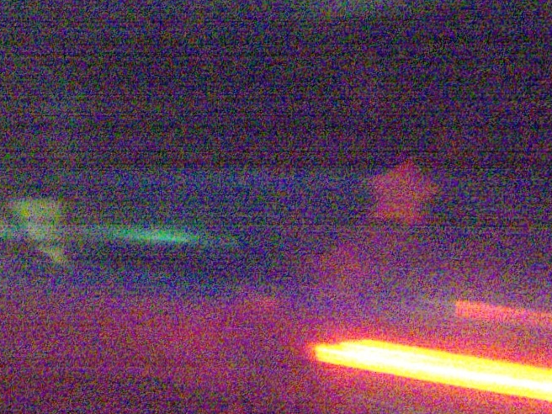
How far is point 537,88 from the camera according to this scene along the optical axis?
1079cm

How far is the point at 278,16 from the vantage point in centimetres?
1377

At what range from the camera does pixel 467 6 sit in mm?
13015

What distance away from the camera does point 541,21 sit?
11870 mm

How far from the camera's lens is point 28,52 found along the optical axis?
16.9 meters

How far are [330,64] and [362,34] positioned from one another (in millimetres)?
2340

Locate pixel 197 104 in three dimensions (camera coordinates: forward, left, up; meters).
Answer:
(14.23, 1.35, 1.69)

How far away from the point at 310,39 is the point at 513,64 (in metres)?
3.58

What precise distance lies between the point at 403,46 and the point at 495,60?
1.16 meters

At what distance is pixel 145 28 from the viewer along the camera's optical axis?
647 inches

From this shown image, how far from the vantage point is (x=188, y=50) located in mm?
14728

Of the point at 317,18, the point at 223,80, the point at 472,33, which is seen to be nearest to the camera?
the point at 472,33

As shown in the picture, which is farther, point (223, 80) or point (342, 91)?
point (223, 80)

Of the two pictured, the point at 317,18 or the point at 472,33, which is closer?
the point at 472,33

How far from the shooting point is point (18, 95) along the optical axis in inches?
715

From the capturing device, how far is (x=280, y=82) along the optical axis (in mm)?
13633

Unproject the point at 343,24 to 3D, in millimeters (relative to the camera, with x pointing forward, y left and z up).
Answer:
(13412, -1016, 2787)

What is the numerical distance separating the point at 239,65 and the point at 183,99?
1.23 metres

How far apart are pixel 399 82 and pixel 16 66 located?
8.88m

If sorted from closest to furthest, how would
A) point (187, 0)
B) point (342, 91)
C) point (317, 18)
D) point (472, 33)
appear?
point (472, 33), point (342, 91), point (317, 18), point (187, 0)

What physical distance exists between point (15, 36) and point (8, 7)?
84 centimetres

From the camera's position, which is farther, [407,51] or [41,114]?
[41,114]

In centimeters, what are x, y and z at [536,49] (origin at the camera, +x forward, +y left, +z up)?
(1096, -311, 191)
